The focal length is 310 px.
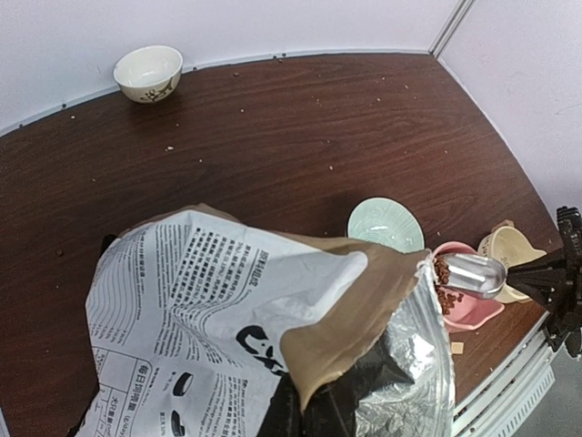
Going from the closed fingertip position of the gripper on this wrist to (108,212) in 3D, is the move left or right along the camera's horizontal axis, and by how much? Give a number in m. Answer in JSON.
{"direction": "left", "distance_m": 0.266}

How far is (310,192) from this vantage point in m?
0.45

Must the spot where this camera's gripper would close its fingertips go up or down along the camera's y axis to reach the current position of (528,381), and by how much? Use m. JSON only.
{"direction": "down", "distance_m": 0.218}

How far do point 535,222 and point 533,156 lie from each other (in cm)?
21.1

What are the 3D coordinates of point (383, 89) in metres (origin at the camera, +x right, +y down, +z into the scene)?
(0.182, -0.296, 0.597)

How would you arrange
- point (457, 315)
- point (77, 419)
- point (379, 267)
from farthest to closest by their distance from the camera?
point (457, 315)
point (77, 419)
point (379, 267)

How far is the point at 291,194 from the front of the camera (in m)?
0.44

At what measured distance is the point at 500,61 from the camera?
611 mm

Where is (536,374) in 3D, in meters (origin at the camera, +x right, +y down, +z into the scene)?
(0.433, 0.267, 0.396)

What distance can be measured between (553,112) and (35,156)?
1.09 metres

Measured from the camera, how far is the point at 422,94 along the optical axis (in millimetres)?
627

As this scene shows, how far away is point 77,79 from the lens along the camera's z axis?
41.3cm

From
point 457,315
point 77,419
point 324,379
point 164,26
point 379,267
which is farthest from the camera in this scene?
point 164,26

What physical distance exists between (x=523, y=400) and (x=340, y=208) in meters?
0.47

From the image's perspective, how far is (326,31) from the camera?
58.7cm

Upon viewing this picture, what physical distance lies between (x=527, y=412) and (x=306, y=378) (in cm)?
56.3

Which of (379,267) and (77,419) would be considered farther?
(77,419)

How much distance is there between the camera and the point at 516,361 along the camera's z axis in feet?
1.31

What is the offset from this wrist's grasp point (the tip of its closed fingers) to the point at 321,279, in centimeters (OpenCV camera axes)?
(0.9, -3.0, 3.9)

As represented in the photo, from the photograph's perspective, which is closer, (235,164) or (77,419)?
(77,419)

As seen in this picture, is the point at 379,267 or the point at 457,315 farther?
the point at 457,315

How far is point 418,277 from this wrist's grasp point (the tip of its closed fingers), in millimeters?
71

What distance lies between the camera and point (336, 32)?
1.958 feet

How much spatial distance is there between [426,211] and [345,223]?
15.5cm

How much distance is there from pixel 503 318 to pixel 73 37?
0.87 metres

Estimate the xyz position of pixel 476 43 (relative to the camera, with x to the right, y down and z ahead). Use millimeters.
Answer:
(496, -515, 652)

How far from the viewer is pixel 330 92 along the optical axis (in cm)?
55.5
